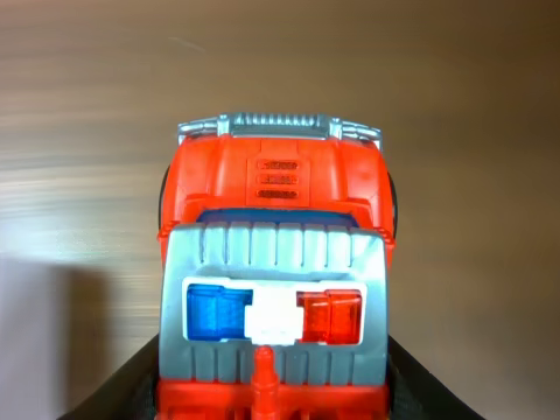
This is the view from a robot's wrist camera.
- farther object (the spot at pixel (133, 191) | the spot at pixel (239, 190)): the spot at pixel (133, 191)
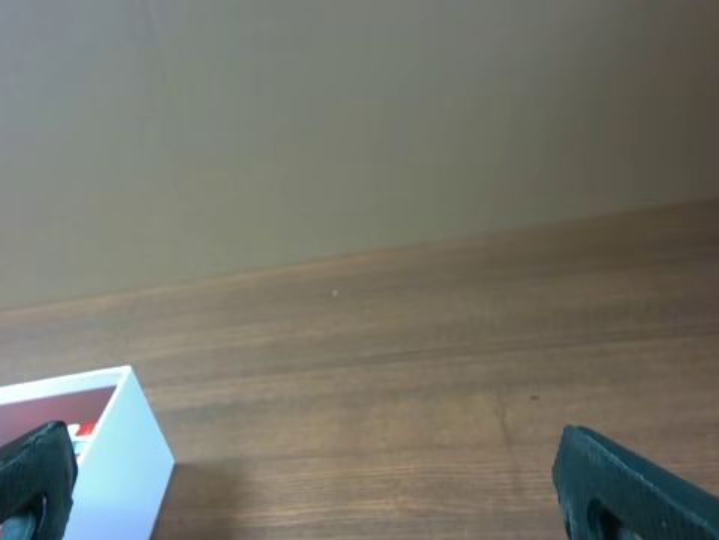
- farther object (the spot at pixel (162, 161) | the spot at pixel (426, 453)): the spot at pixel (162, 161)
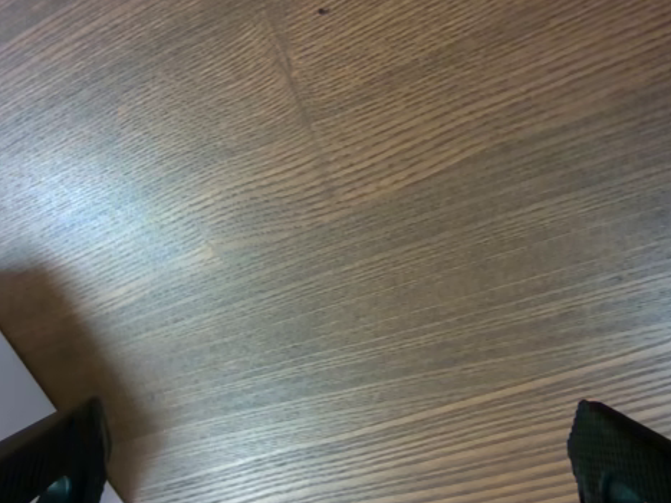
- farther object (the spot at pixel (61, 201) | the spot at pixel (150, 482)): the spot at pixel (150, 482)
